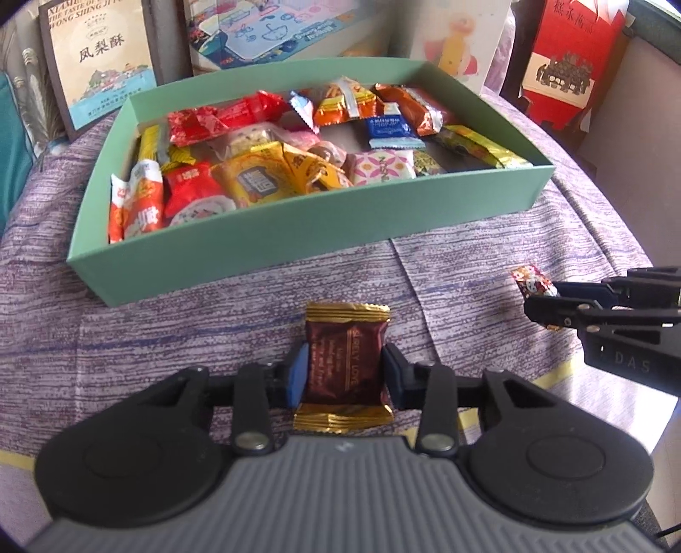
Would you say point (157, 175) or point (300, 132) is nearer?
point (157, 175)

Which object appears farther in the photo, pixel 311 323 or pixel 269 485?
pixel 311 323

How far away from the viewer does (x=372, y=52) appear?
41.8 centimetres

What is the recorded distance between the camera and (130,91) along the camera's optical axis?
1.062 ft

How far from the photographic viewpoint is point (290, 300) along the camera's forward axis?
0.649 ft

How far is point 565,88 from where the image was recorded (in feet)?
2.274

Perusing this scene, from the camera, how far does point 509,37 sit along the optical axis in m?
0.459

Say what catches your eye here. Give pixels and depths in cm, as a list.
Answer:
- purple cloth [213, 306]: 19.0 cm
- green box [298, 230]: 19.0 cm

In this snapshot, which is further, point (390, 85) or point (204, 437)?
point (390, 85)

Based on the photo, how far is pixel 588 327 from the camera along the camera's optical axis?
4.62 inches

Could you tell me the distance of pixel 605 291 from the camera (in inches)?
5.87

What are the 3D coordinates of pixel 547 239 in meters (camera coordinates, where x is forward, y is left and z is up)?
(0.252, -0.191, 0.032)

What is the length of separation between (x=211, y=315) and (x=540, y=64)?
3.287 feet

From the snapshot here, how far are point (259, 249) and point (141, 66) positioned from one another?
39.2cm

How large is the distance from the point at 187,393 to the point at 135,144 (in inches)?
12.64

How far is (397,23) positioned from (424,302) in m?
0.445

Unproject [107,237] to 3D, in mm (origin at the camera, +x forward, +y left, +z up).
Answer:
(194, 182, 28)

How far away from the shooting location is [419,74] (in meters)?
0.356
